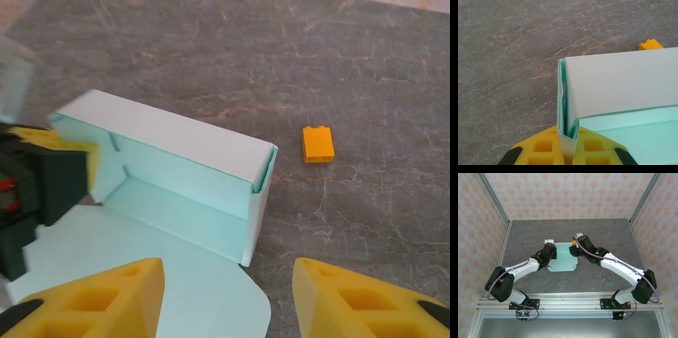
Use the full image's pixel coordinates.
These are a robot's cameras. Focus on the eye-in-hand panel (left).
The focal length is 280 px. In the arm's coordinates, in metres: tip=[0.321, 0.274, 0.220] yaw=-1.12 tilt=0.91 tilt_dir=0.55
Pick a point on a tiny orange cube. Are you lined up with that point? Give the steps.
Tiny orange cube: at (318, 143)
Going straight down, the gripper lands at: (250, 286)
Error right in the picture ≈ 0.082 m
Error up in the picture ≈ 0.153 m
Picture right, in the arm's axes = (cos(yaw), sin(yaw)) = (cos(-1.12), sin(-1.12)) = (0.436, -0.900)
Picture up, in the arm's axes = (-sin(yaw), cos(yaw)) = (0.900, 0.436)
Move = error right × picture right + error up × picture up = 0.082 × (0.436, -0.900) + 0.153 × (0.900, 0.436) = (0.173, -0.007) m
Goal = tip + move = (0.321, 0.274) + (0.173, -0.007) = (0.494, 0.267) m
Distance to move = √(0.173² + (-0.007)²) = 0.173 m
Lined up (within 0.02 m)? 0.173 ≥ 0.02, so no
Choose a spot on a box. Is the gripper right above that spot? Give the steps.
Box: at (176, 176)
Going straight down, the gripper lands at: (250, 286)
Error right in the picture ≈ -0.064 m
Error up in the picture ≈ 0.092 m
Picture right, in the arm's axes = (cos(yaw), sin(yaw)) = (cos(-1.12), sin(-1.12)) = (0.436, -0.900)
Picture up, in the arm's axes = (-sin(yaw), cos(yaw)) = (0.900, 0.436)
Move = error right × picture right + error up × picture up = -0.064 × (0.436, -0.900) + 0.092 × (0.900, 0.436) = (0.055, 0.098) m
Goal = tip + move = (0.321, 0.274) + (0.055, 0.098) = (0.376, 0.372) m
Distance to move = √(0.055² + 0.098²) = 0.112 m
Lined up (within 0.02 m)? 0.112 ≥ 0.02, so no
